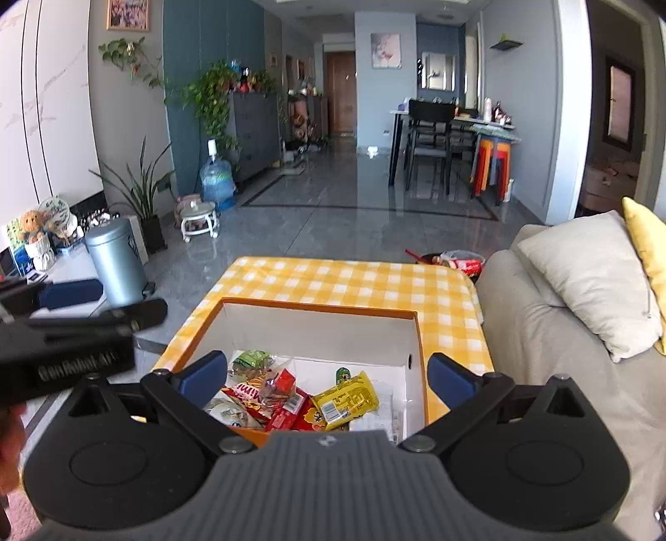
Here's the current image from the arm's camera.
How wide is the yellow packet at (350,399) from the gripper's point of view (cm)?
Roughly 7.3 centimetres.
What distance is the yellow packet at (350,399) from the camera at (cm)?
The depth is 37.5 centimetres.
